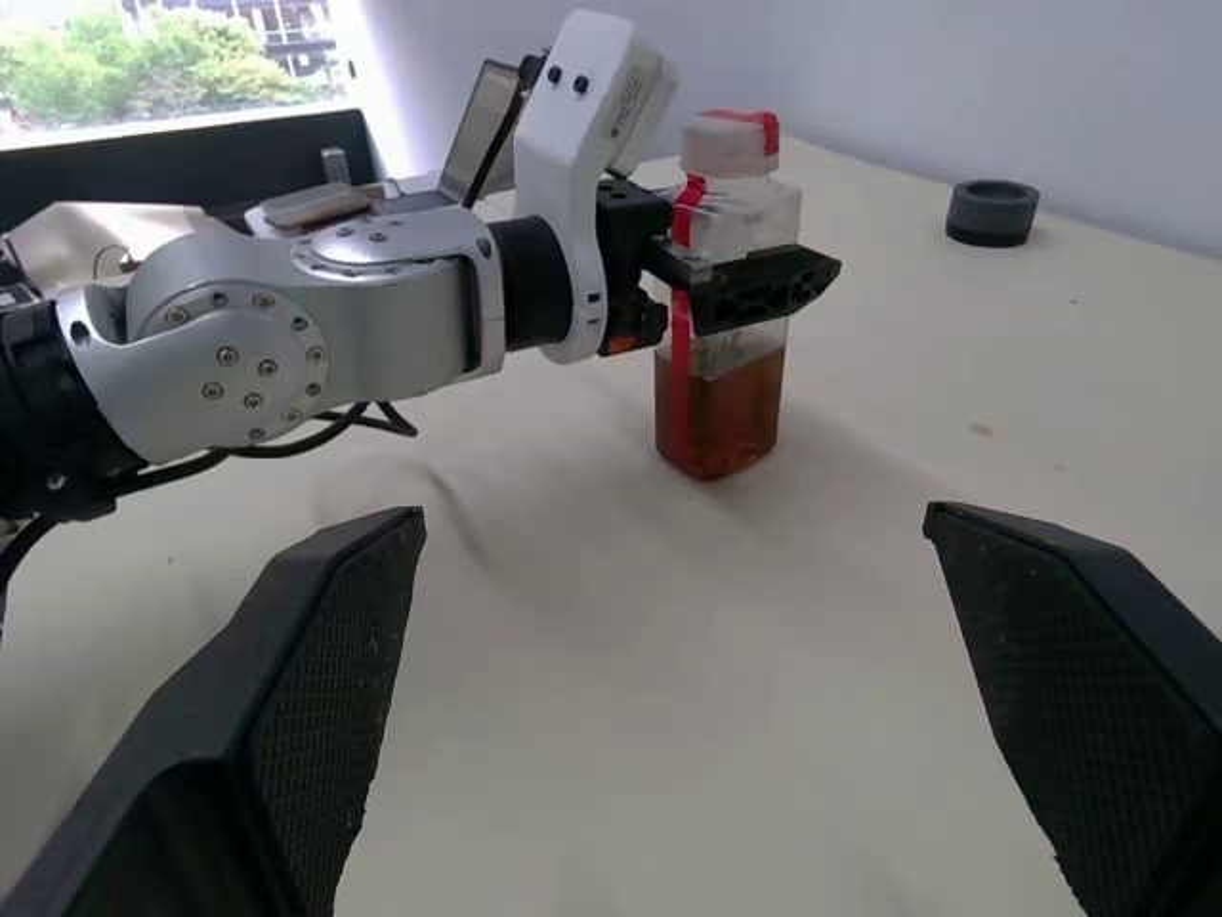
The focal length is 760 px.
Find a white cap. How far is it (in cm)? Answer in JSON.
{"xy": [728, 144], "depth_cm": 29.3}
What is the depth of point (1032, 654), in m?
0.079
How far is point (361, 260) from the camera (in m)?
0.249
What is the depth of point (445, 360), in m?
0.273
